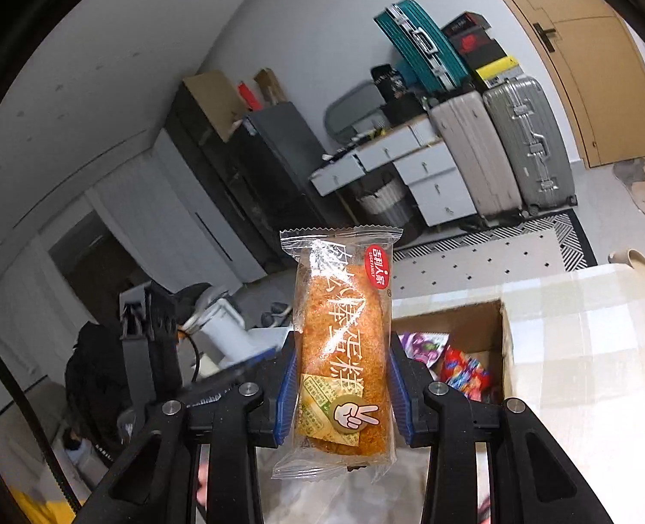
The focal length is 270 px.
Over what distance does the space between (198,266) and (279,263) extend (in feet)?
4.26

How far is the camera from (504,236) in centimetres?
148.6

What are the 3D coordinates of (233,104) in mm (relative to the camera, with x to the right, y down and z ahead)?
(-1030, -1769, 2478)

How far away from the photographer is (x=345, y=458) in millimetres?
88

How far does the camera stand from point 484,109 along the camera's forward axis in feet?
4.23

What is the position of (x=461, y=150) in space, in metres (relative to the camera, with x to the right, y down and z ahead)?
(0.961, -0.802, 1.557)

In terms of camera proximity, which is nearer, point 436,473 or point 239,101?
point 436,473

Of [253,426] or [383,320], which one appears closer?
[253,426]

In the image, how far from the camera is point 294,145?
2372mm

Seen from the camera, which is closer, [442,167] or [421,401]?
[421,401]

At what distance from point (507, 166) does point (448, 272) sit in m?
0.89

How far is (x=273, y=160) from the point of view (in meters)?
2.30

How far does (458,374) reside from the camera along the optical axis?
28.4 centimetres

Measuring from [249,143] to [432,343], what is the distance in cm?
248.5

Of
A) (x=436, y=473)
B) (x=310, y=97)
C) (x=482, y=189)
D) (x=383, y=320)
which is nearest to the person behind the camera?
(x=436, y=473)

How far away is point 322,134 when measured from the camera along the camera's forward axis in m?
2.51

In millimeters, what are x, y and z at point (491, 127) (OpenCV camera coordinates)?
(1098, -921, 1334)

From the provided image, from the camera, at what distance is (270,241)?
307.5cm

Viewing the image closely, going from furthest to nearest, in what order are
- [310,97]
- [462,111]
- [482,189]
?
[310,97], [482,189], [462,111]

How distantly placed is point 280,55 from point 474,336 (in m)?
2.93

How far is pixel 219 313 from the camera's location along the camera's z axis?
110.6cm

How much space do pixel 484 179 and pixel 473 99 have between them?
592mm

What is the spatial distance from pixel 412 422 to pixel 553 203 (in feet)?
6.74
